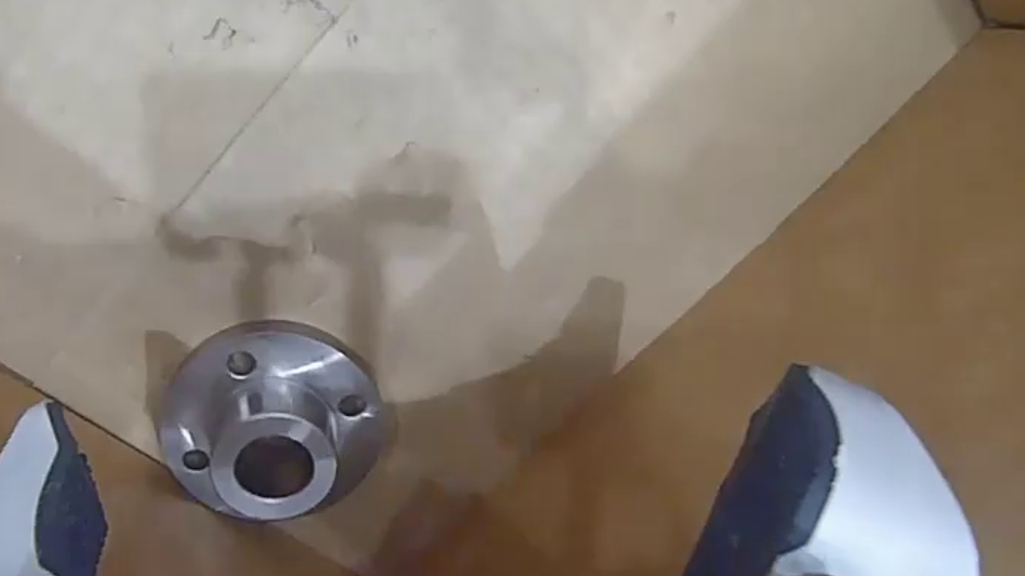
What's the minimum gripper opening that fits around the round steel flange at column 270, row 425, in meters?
Best guess: 0.063 meters.

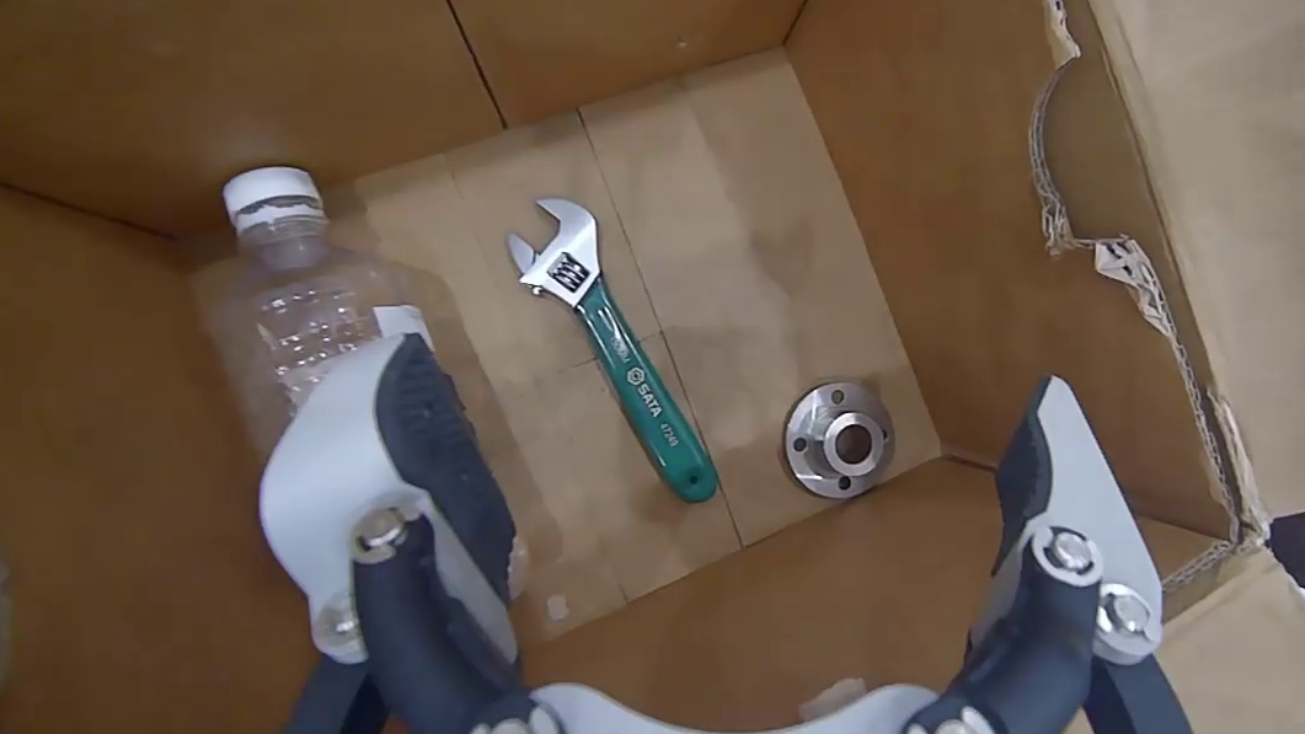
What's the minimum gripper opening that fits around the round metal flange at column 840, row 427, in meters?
Best guess: 0.051 meters.

